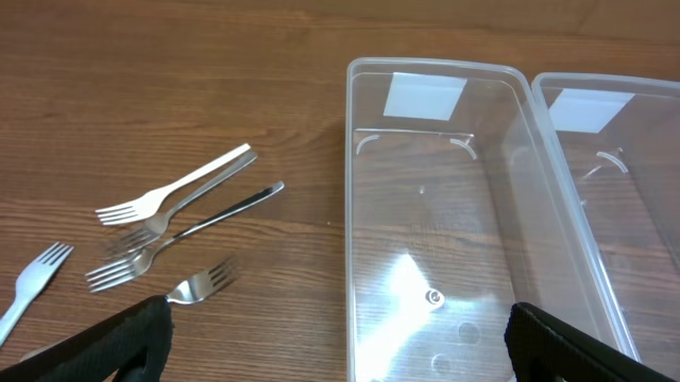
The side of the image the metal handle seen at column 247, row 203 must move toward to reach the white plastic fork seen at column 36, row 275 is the left.
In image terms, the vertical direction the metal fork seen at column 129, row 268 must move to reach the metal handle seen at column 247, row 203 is up.
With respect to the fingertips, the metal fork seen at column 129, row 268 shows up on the left side of the frame.
